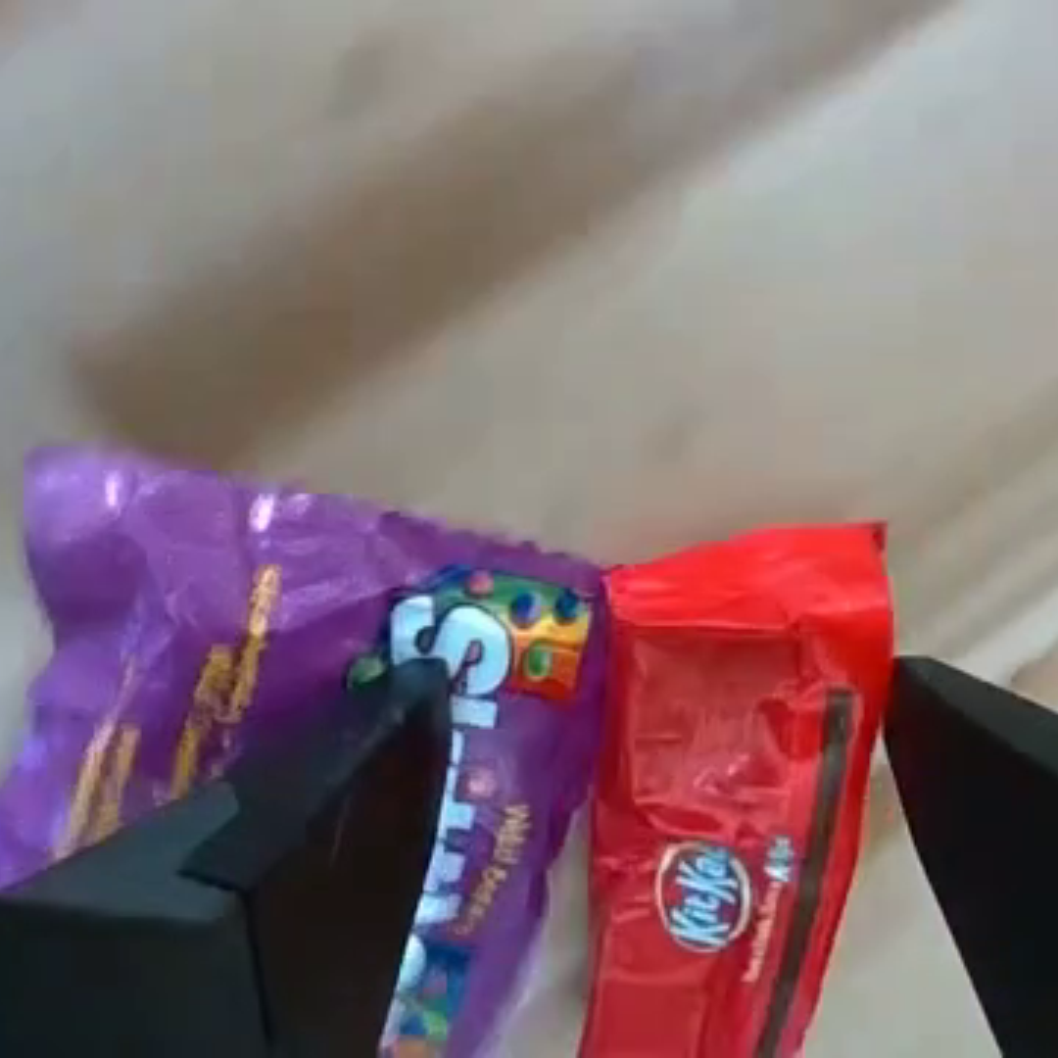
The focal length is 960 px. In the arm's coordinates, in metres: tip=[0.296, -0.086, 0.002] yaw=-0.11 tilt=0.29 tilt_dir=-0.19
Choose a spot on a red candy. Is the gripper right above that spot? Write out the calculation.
Red candy: at (733, 794)
Going straight down, the gripper lands at: (682, 703)
Gap right in the picture ≈ 0.003 m
Gap up in the picture ≈ -0.007 m
Picture right, in the arm's axes = (cos(yaw), sin(yaw)) = (cos(-0.11), sin(-0.11)) = (0.994, -0.110)
Picture up, in the arm's axes = (-sin(yaw), cos(yaw)) = (0.110, 0.994)
Move = gap right × picture right + gap up × picture up = 0.003 × (0.994, -0.110) + (-0.007) × (0.110, 0.994) = (0.002, -0.007) m
Target = tip + move = (0.296, -0.086) + (0.002, -0.007) = (0.298, -0.093) m
Distance to move = √(0.002² + (-0.007)²) = 0.007 m
Lined up (within 0.02 m)? 0.007 < 0.02, so yes
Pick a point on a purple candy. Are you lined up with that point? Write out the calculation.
Purple candy: at (221, 721)
Going straight down, the gripper lands at: (682, 703)
Gap right in the picture ≈ -0.050 m
Gap up in the picture ≈ 0.004 m
Picture right, in the arm's axes = (cos(yaw), sin(yaw)) = (cos(-0.11), sin(-0.11)) = (0.994, -0.110)
Picture up, in the arm's axes = (-sin(yaw), cos(yaw)) = (0.110, 0.994)
Move = gap right × picture right + gap up × picture up = -0.050 × (0.994, -0.110) + 0.004 × (0.110, 0.994) = (-0.049, 0.009) m
Target = tip + move = (0.296, -0.086) + (-0.049, 0.009) = (0.247, -0.077) m
Distance to move = √((-0.049)² + 0.009²) = 0.050 m
Lined up (within 0.02 m)? 0.050 ≥ 0.02, so no
